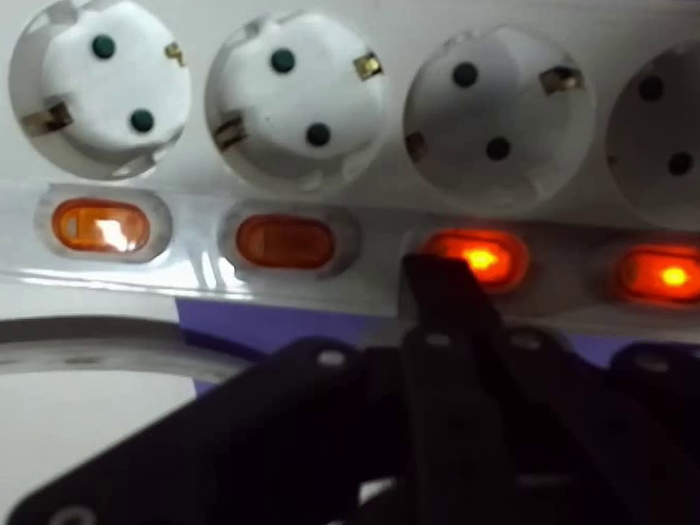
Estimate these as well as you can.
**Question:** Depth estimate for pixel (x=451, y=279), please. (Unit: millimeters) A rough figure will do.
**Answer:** 156 mm

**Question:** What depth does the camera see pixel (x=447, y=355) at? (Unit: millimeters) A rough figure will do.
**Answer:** 125 mm

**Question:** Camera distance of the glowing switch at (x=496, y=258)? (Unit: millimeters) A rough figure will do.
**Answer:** 173 mm

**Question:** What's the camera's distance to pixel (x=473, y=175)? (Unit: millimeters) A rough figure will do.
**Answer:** 178 mm

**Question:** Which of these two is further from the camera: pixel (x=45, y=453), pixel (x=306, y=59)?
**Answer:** Pixel (x=45, y=453)

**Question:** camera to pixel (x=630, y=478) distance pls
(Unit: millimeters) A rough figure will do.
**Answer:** 92 mm

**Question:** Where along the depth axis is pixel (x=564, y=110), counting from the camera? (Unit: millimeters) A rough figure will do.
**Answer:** 172 mm

